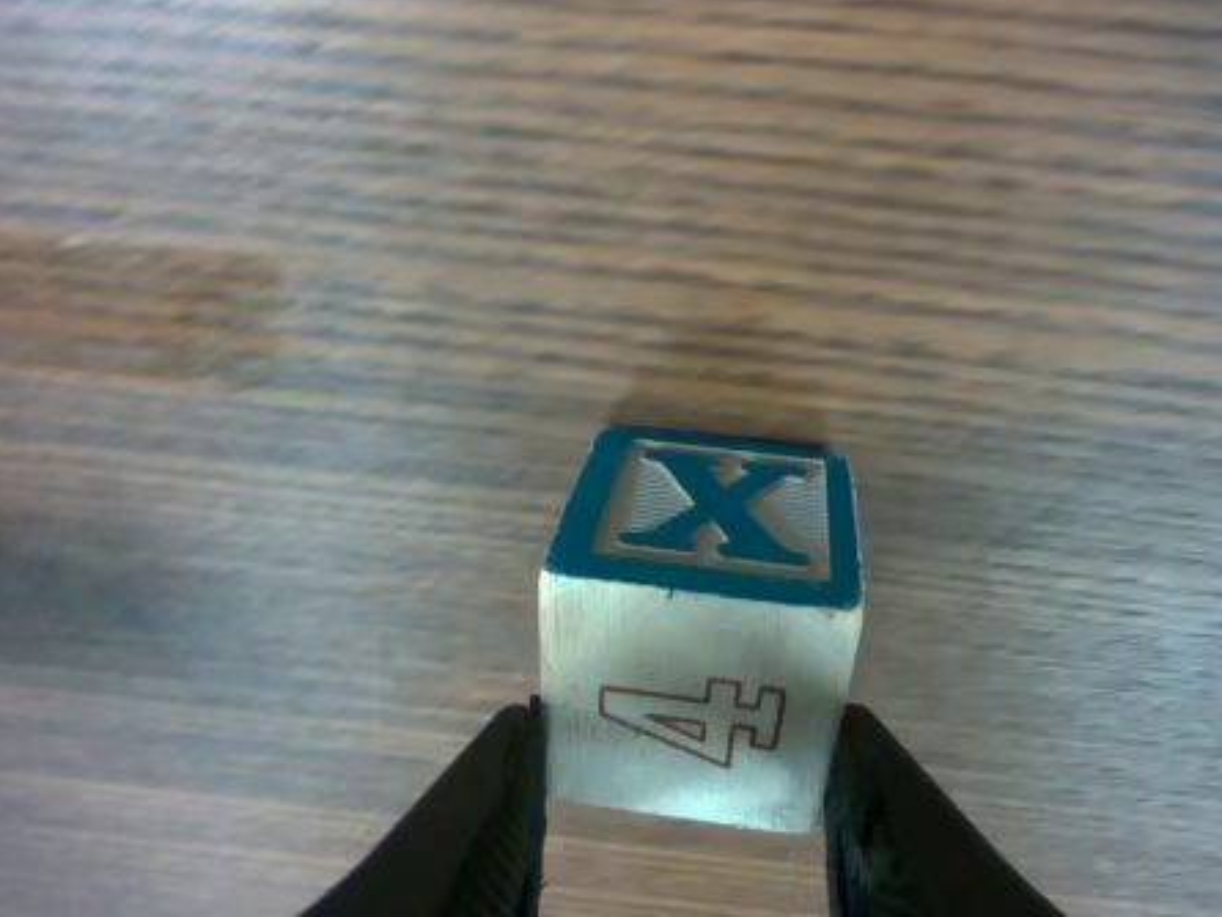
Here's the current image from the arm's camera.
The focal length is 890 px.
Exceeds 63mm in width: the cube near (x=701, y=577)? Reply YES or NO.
NO

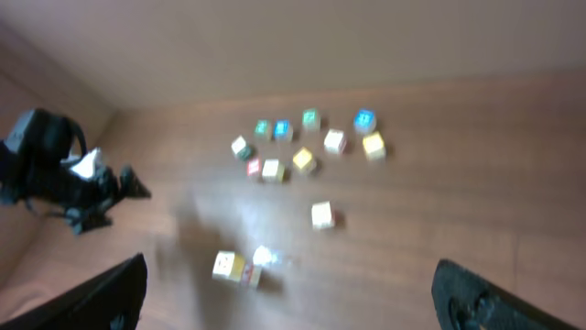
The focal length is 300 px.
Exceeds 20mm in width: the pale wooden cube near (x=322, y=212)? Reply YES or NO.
YES

